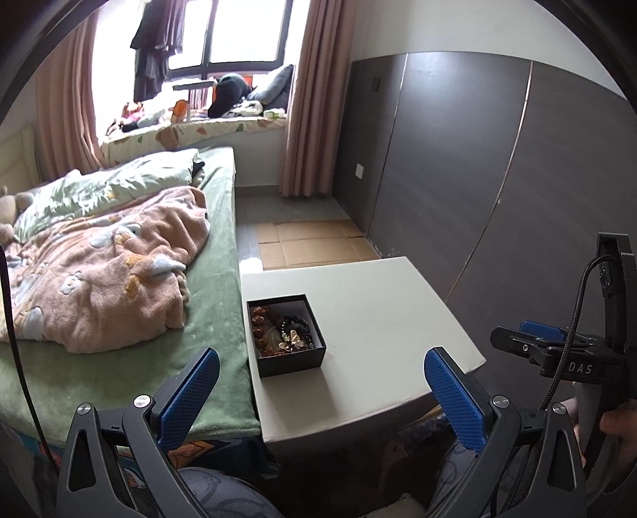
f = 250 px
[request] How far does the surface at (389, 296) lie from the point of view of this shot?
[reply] 52.4 centimetres
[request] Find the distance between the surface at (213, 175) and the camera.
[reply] 100.1 centimetres
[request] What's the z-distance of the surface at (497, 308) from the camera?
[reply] 68.3 centimetres
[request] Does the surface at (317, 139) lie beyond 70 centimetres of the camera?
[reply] yes
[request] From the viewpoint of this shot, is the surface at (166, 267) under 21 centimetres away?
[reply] no
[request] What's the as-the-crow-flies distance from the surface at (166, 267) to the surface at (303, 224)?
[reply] 124.5 centimetres
